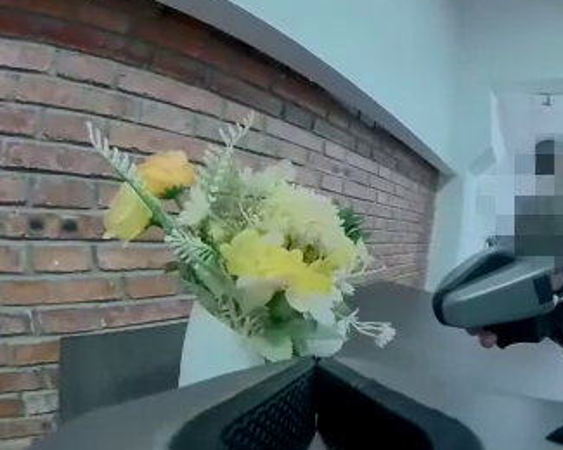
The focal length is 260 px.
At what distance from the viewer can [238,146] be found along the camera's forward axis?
2.122ft

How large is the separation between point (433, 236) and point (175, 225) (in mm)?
1812

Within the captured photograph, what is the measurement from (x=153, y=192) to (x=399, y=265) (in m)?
1.37

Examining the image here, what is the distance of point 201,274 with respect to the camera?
0.16m

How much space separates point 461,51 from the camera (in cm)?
146.3

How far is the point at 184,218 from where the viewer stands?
0.524 ft

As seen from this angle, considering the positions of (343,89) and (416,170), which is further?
(416,170)

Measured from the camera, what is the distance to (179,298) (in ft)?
1.91

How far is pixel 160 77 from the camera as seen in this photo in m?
0.51

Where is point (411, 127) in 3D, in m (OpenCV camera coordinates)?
(0.530, -0.415, 0.969)

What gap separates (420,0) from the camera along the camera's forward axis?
100.8cm

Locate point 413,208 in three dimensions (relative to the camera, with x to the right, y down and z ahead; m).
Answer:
(0.740, -0.098, 1.358)

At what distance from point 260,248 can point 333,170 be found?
78.2 centimetres

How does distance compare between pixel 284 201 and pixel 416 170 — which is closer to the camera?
pixel 284 201

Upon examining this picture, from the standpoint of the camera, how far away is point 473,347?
50.1 cm

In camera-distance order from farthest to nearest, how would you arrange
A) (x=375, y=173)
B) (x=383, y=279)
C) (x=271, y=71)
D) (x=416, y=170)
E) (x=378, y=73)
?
(x=416, y=170), (x=383, y=279), (x=375, y=173), (x=378, y=73), (x=271, y=71)

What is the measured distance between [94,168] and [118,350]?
1.117ft

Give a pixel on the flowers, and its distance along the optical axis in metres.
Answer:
[241,251], 0.155 metres
